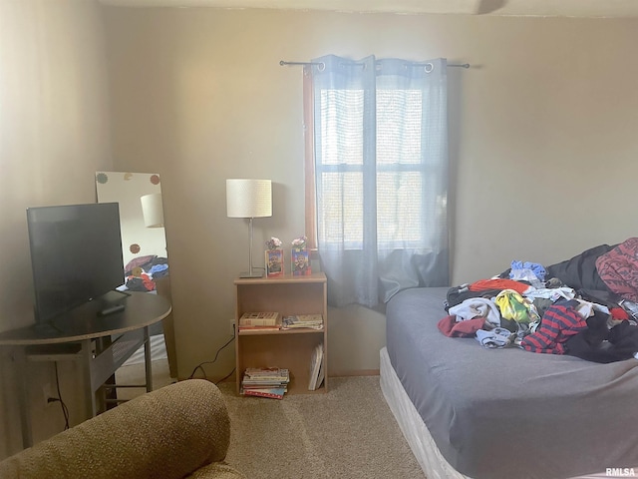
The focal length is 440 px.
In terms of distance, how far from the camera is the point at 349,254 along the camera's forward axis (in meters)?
2.86

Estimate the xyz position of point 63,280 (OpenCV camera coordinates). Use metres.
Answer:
(-1.04, 0.17, 1.78)

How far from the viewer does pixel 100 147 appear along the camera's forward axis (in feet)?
8.51

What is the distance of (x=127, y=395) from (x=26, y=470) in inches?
62.3

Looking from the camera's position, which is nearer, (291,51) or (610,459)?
(610,459)

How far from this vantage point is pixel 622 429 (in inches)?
58.5

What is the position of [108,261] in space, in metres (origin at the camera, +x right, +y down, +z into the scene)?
(-1.02, 0.11, 2.12)

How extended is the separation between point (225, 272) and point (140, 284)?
54 cm

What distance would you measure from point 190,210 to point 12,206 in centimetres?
113

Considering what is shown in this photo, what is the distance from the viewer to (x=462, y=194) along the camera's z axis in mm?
2953

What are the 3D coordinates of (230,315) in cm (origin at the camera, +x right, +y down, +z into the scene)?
(-59, 51, 292)

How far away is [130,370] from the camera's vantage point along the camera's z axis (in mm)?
2457

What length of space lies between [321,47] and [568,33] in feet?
5.42

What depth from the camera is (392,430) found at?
7.59 ft

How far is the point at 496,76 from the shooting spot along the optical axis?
289 cm

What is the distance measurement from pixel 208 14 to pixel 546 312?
8.25 feet

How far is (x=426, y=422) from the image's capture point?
5.92ft

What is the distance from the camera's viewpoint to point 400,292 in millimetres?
2770

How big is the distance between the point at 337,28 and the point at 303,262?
59.1 inches

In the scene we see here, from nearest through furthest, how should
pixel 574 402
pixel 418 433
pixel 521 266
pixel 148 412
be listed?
pixel 148 412
pixel 574 402
pixel 418 433
pixel 521 266

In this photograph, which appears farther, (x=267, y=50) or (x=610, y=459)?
(x=267, y=50)

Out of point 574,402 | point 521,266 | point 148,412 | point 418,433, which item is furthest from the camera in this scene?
point 521,266

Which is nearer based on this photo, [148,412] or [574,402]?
[148,412]
